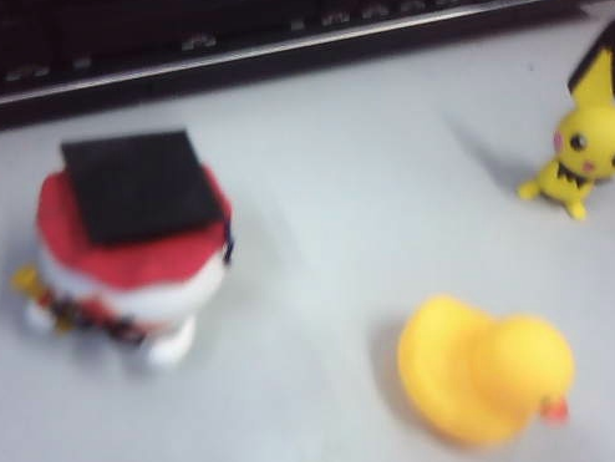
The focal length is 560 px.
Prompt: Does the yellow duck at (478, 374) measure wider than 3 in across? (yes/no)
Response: No.

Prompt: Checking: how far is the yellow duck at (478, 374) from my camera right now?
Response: 6.5 in.

